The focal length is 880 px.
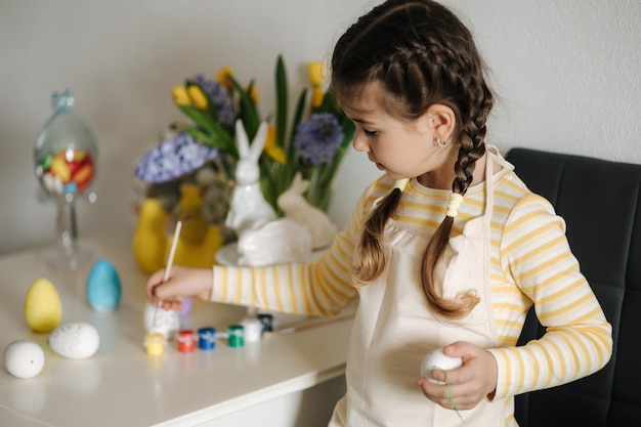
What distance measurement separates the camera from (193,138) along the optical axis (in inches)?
62.1

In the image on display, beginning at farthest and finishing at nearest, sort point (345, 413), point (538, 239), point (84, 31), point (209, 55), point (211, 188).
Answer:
point (84, 31), point (209, 55), point (211, 188), point (345, 413), point (538, 239)

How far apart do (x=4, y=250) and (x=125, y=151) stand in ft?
2.26

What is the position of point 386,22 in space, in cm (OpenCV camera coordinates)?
(8, -22, 100)

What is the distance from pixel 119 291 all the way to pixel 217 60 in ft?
2.05

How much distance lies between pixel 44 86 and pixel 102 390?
58.1 inches

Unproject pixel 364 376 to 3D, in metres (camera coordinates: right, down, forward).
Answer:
(0.06, 0.21, 1.15)

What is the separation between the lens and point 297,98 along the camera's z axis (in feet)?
5.76

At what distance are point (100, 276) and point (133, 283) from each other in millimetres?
150

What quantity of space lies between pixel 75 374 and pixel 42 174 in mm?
637

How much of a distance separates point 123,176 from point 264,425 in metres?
1.21

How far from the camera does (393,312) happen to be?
1.10m

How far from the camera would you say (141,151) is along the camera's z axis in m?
2.17

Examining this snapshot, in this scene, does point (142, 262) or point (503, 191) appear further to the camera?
point (142, 262)

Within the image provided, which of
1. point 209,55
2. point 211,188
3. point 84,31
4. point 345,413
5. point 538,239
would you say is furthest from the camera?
point 84,31

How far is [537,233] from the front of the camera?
1.02m

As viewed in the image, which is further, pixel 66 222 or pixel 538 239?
pixel 66 222

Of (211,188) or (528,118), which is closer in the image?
(528,118)

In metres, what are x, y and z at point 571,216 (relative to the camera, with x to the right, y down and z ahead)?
(0.35, 0.00, 1.23)

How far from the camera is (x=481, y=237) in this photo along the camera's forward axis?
1.05 m

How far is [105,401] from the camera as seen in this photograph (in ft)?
3.84

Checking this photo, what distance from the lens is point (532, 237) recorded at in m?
1.02

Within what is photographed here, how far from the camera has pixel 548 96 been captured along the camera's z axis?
4.38 ft
